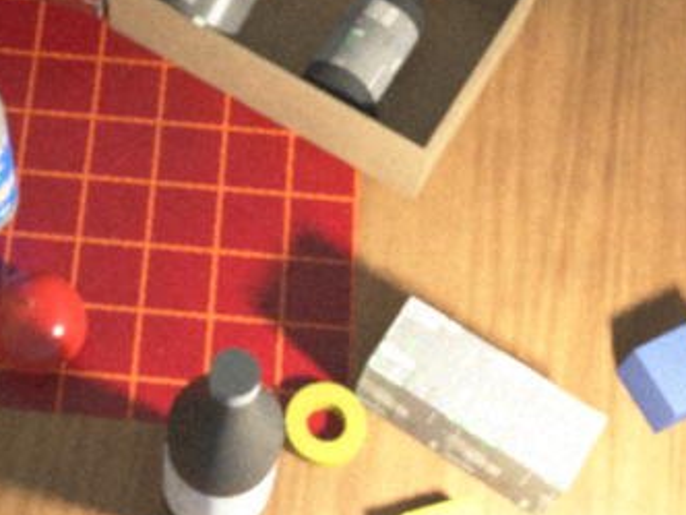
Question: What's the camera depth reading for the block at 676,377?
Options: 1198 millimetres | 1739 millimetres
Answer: 1198 millimetres

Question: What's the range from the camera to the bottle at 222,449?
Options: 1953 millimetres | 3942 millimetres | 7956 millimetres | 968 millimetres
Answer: 968 millimetres

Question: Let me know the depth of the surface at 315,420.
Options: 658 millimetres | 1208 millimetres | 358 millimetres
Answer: 1208 millimetres

